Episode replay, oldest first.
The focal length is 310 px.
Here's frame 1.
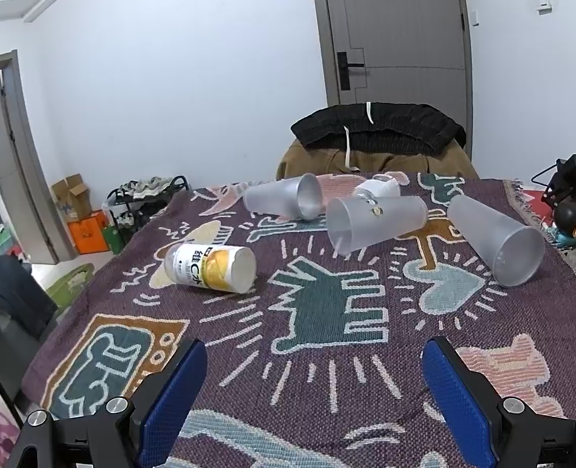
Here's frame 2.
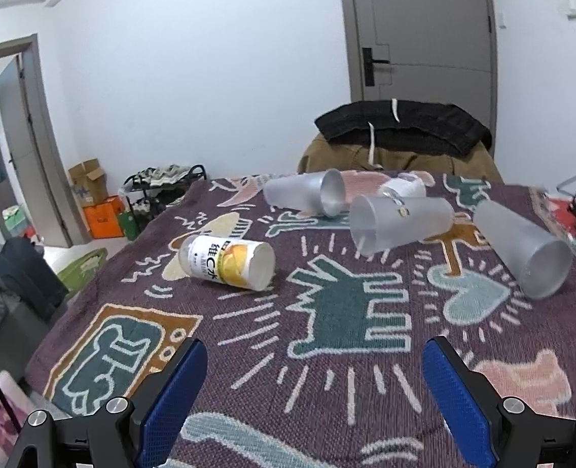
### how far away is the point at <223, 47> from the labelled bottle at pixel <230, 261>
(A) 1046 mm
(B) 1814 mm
(B)

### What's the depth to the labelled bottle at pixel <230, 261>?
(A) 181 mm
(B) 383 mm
(B)

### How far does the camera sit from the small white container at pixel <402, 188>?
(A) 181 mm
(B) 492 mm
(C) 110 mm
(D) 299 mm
(B)

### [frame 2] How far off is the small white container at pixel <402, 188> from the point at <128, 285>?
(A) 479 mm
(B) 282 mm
(A)

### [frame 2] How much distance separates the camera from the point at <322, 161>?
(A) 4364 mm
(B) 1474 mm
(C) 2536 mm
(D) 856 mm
(D)

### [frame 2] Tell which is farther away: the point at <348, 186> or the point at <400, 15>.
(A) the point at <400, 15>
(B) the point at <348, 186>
(A)

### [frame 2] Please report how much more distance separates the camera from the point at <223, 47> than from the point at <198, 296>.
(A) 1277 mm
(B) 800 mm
(A)

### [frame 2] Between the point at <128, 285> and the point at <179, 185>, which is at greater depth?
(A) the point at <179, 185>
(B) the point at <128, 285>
(A)

